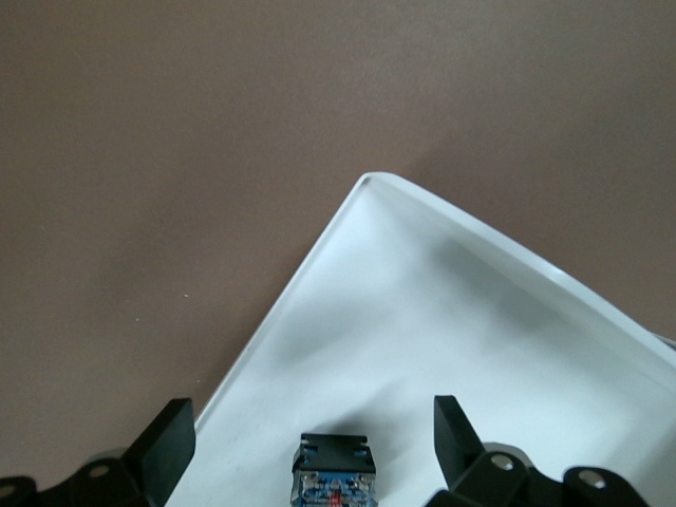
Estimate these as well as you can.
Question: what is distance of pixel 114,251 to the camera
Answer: Roughly 0.25m from the viewpoint.

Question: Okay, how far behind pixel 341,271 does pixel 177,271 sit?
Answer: 0.07m farther.

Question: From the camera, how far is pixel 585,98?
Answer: Looks like 0.26m.

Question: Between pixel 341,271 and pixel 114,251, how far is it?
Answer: 0.16m

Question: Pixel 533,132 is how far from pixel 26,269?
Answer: Estimated: 0.33m.

